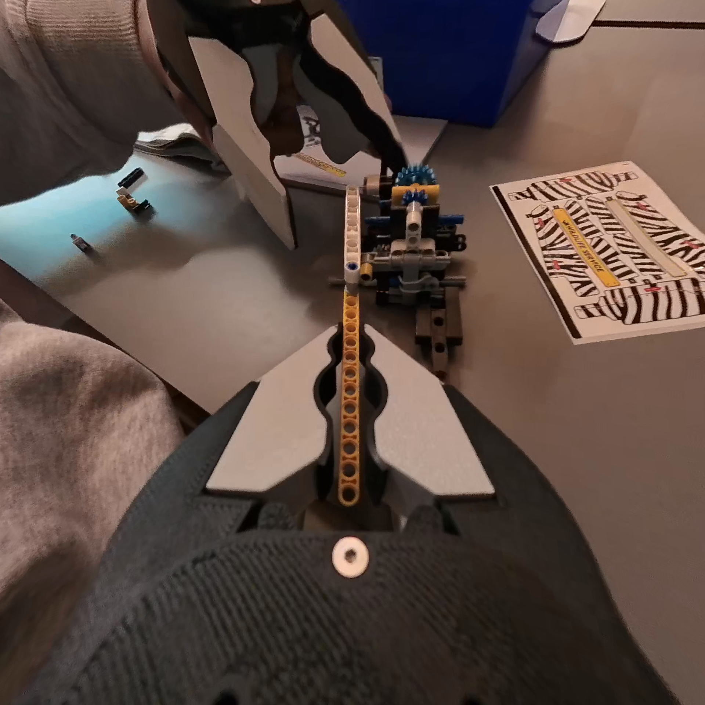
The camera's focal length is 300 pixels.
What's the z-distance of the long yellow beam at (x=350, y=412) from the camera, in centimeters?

12.3 centimeters

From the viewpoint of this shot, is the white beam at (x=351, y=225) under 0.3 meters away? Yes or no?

yes

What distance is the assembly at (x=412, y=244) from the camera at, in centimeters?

15.2 centimeters

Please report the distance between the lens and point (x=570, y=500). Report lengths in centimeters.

12.6 centimeters

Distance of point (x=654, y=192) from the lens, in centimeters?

20.7 centimeters

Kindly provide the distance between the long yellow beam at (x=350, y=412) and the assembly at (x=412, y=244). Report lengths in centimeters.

9.1 centimeters

